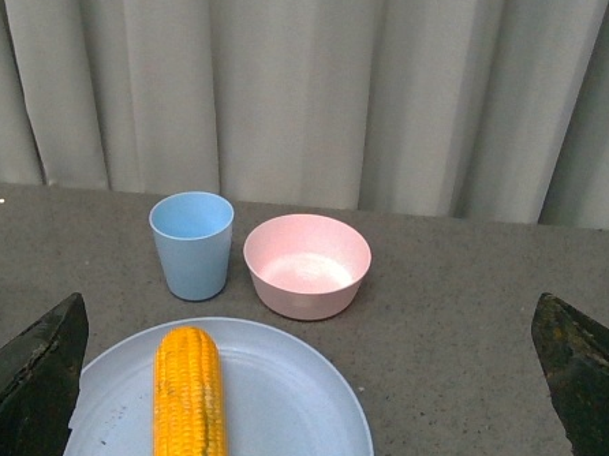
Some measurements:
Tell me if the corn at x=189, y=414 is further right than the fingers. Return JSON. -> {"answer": false}
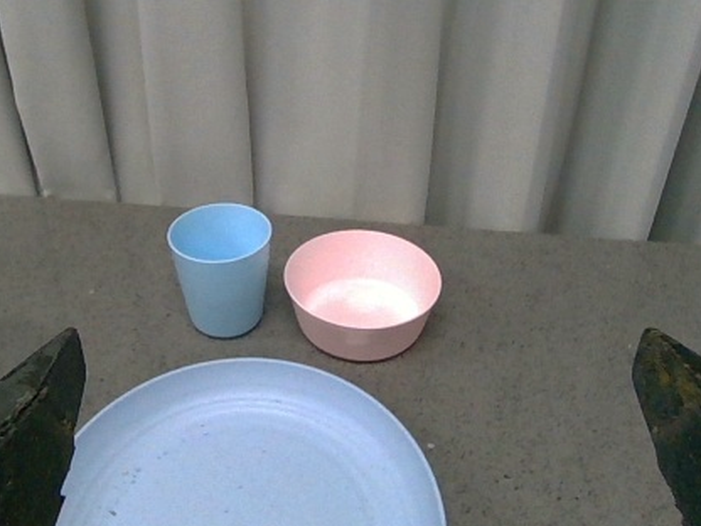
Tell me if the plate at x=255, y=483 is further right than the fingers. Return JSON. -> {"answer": false}
